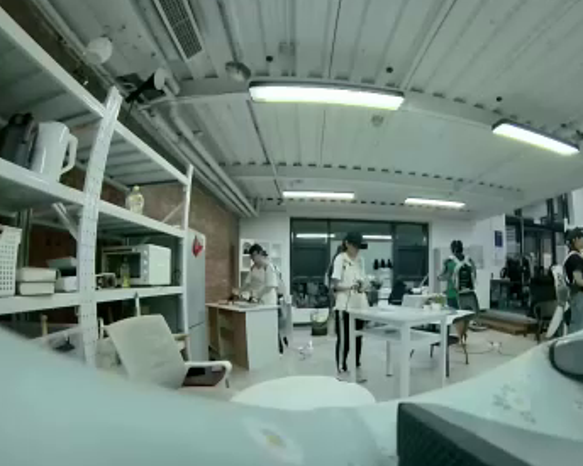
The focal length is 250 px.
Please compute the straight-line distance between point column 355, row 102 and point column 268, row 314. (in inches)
97.4 in.

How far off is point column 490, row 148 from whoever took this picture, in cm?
280.3 cm.

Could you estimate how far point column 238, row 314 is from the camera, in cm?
307.3 cm.

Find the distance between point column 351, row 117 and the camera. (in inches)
112.8 in.

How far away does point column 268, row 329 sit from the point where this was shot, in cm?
307.2 cm.

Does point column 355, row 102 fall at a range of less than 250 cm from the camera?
Yes.

